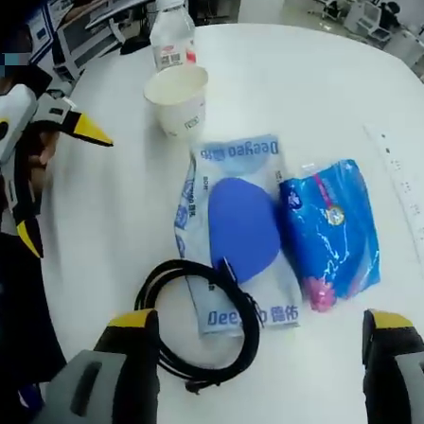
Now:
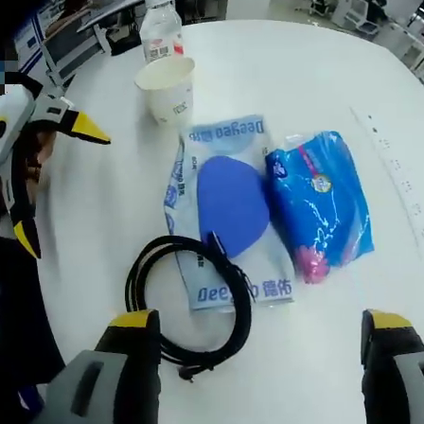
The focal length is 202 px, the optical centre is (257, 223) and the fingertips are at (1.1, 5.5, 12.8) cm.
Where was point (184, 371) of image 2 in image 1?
[190, 385]
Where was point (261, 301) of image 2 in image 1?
[269, 325]
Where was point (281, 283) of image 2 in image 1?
[289, 309]
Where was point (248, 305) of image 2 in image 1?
[256, 330]
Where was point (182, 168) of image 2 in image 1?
[193, 188]
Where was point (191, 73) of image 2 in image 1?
[204, 86]
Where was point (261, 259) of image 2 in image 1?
[271, 287]
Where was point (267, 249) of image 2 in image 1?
[277, 276]
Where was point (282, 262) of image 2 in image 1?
[291, 290]
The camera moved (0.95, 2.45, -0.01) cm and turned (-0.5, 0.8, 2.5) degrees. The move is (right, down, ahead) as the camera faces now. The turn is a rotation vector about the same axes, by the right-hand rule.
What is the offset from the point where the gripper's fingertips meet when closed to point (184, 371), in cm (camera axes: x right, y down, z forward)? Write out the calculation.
Same point in image 1: (190, 385)
Lens distortion: too large to triangulate
Estimated depth ≈ 15.8 cm
Right of the camera ≈ -7.7 cm
Down from the camera ≈ 15.5 cm
From the fingertips = (right, down, depth) - fingertips = (-7.7, 15.5, 15.8) - (1.1, 5.5, 12.8) = (-8.8, 10.0, 3.0) cm
Between the fingers? no
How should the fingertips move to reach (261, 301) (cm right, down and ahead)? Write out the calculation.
Same point in image 1: (269, 325)
Lens distortion: too large to triangulate
Estimated depth ≈ 17.3 cm
Right of the camera ≈ 0.3 cm
Down from the camera ≈ 7.1 cm
From the fingertips = (right, down, depth) - fingertips = (0.3, 7.1, 17.3) - (1.1, 5.5, 12.8) = (-0.8, 1.6, 4.5) cm
Between the fingers? no
